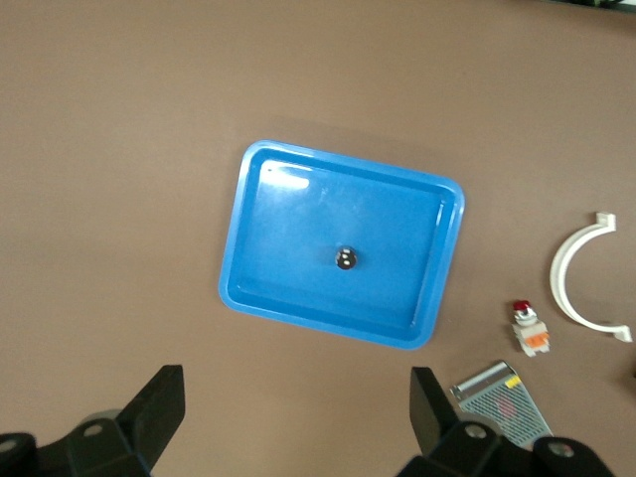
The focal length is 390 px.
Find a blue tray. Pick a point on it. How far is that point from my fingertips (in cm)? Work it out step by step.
Where the fingertips would meet: pixel (296, 388), depth: about 16.4 cm
Blue tray: pixel (308, 204), depth: about 60.1 cm
Ahead = object depth - fingertip depth = 60.1 - 16.4 = 43.7 cm
Right of the fingertips: about -0.9 cm
Down from the fingertips: about -12.2 cm
Total distance = sqrt(ahead^2 + right^2 + down^2) = sqrt(43.7^2 + (-0.9)^2 + (-12.2)^2) = 45.4 cm
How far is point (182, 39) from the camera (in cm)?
58.6
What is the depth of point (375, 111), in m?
0.584
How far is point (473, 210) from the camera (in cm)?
59.1
